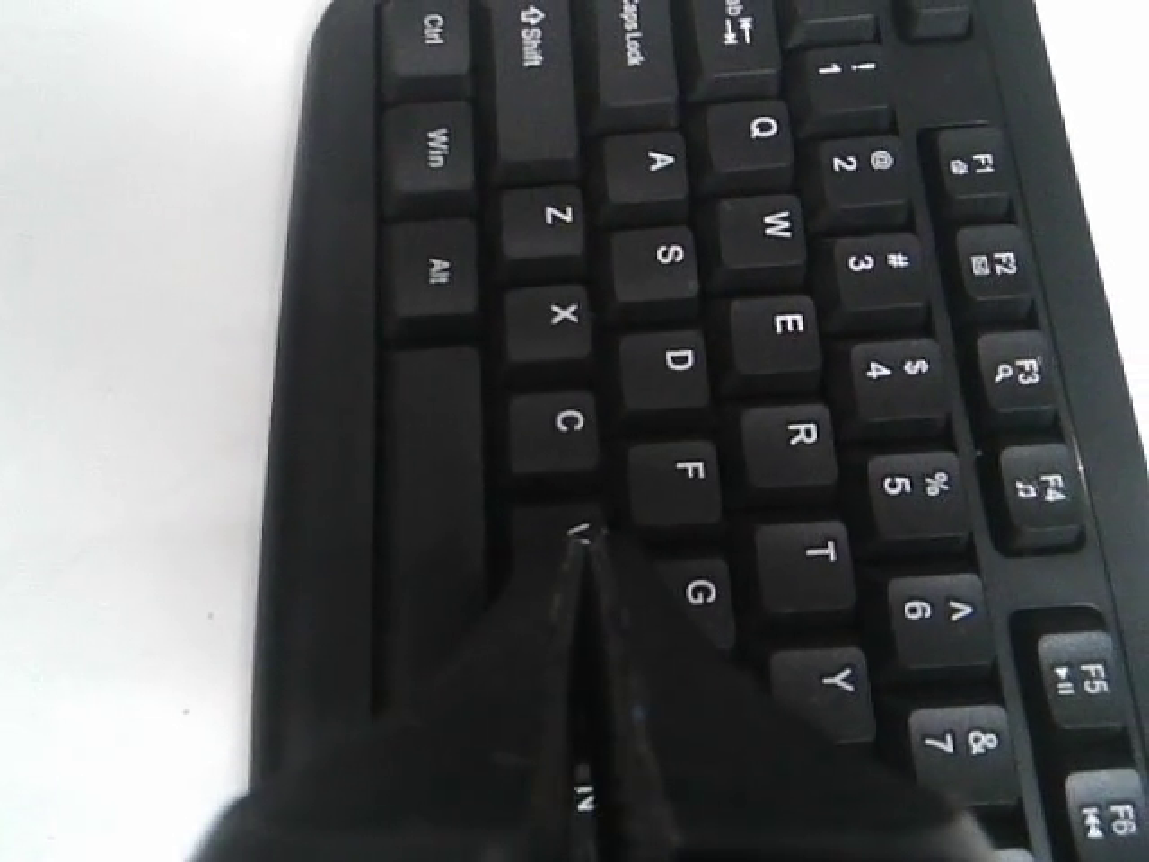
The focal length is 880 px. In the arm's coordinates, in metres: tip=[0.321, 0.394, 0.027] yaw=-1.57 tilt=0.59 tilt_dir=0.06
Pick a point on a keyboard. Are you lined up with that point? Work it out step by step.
Keyboard: at (719, 270)
Where the gripper would land: (585, 639)
Error right in the picture ≈ 0.022 m
Error up in the picture ≈ 0.062 m
Picture right, in the arm's axes = (cos(yaw), sin(yaw)) = (cos(-1.57), sin(-1.57)) = (0.001, -1.000)
Picture up, in the arm's axes = (-sin(yaw), cos(yaw)) = (1.000, 0.001)
Move = error right × picture right + error up × picture up = 0.022 × (0.001, -1.000) + 0.062 × (1.000, 0.001) = (0.062, -0.022) m
Target = tip + move = (0.321, 0.394) + (0.062, -0.022) = (0.383, 0.372) m
Length of the move = √(0.062² + (-0.022)²) = 0.066 m
Lined up (within 0.02 m)? 0.066 ≥ 0.02, so no
